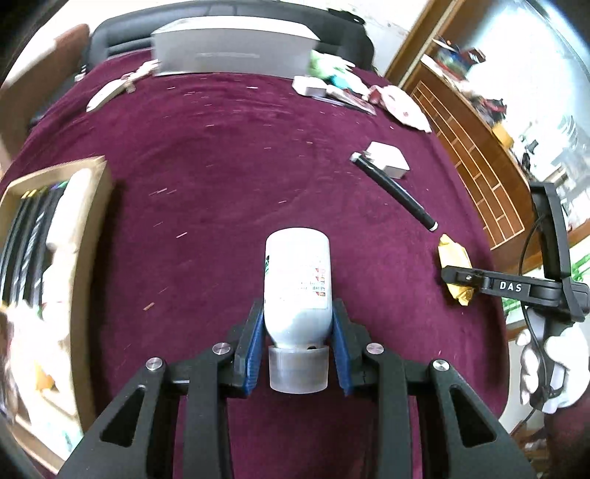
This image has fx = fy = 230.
The width of the white bottle at pixel [298, 278] is 30 mm.
The camera is separated from the white bottle at pixel [298, 278] by 95 mm.
